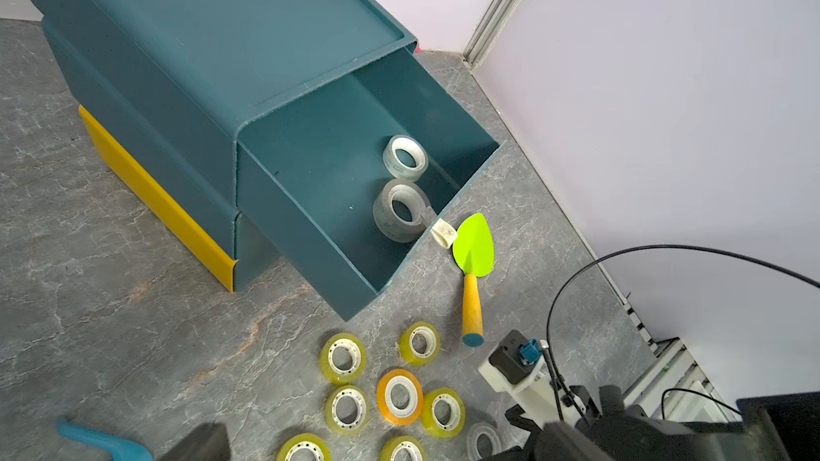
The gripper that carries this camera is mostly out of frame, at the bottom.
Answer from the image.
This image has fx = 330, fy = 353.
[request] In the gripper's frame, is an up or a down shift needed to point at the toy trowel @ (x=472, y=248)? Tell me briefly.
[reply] You'd move down.
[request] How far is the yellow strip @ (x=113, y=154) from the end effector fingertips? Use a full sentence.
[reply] Right now, the yellow strip @ (x=113, y=154) is 359 mm from the gripper tips.
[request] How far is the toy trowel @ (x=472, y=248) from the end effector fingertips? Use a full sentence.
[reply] Right now, the toy trowel @ (x=472, y=248) is 437 mm from the gripper tips.
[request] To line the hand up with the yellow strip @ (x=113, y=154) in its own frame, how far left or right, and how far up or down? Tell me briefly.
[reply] The gripper should go 250 mm left and 25 mm up.
